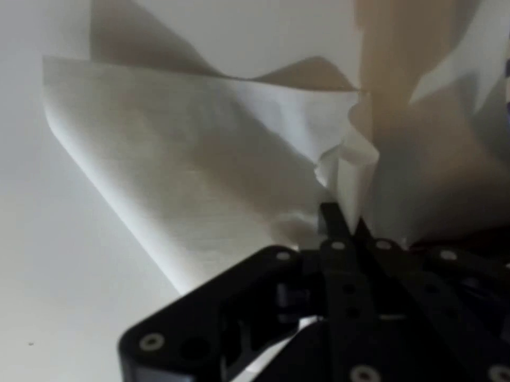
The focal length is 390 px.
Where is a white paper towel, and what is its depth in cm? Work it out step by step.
Pixel: (204, 152)
Opposite edges: (83, 171), (363, 202)
Apparent size = sqrt((363 - 83)^2 + (202 - 171)^2) = 282 px
Physical size ≈ 10.7 cm
Depth = focal length * physical size / apparent size = 390 * 10.7 / 282 = 14.8 cm
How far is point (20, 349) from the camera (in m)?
0.175
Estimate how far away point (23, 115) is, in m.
0.141
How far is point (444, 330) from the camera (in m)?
0.081
